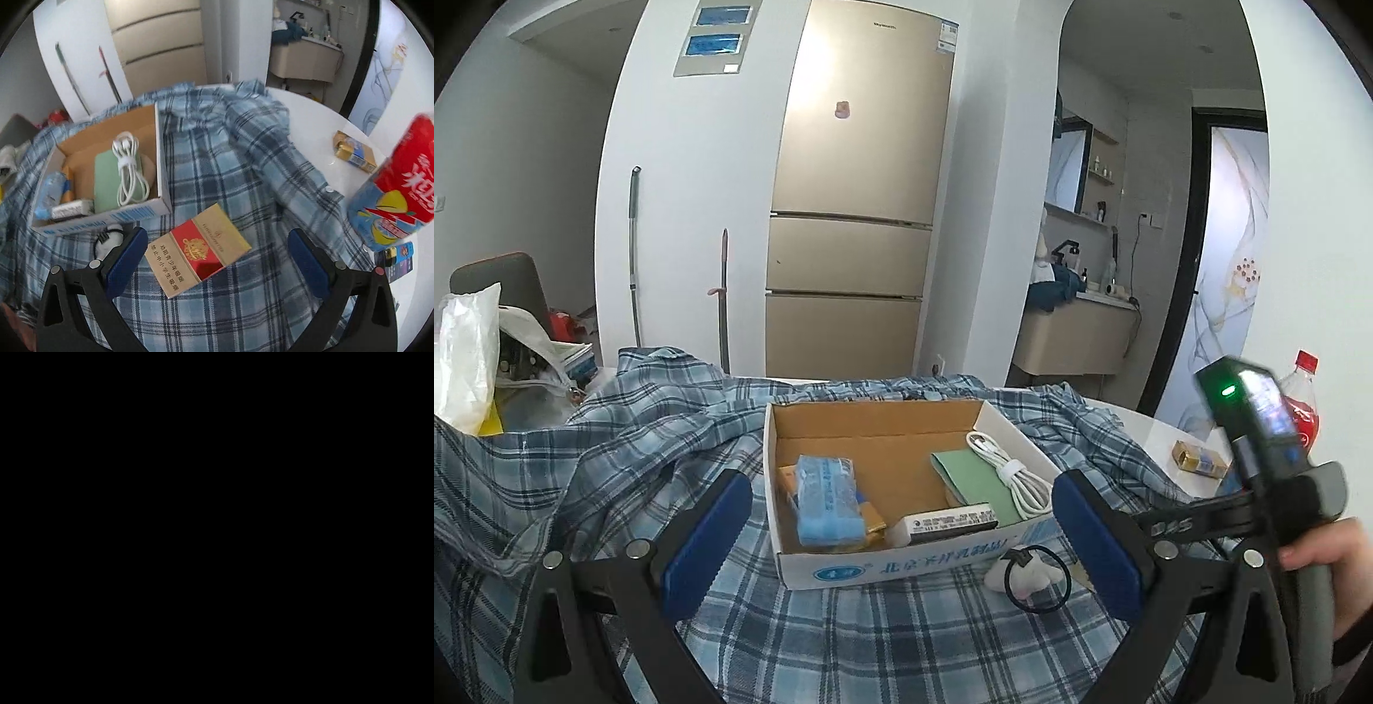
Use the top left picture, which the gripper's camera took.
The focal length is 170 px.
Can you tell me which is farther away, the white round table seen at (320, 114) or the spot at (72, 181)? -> That's the white round table seen at (320, 114).
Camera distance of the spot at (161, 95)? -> The depth is 32 cm.
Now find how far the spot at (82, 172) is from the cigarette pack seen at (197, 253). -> About 24 cm.
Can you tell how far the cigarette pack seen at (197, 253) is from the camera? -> Estimated at 13 cm.
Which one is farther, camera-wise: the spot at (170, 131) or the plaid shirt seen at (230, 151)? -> My answer is the spot at (170, 131).
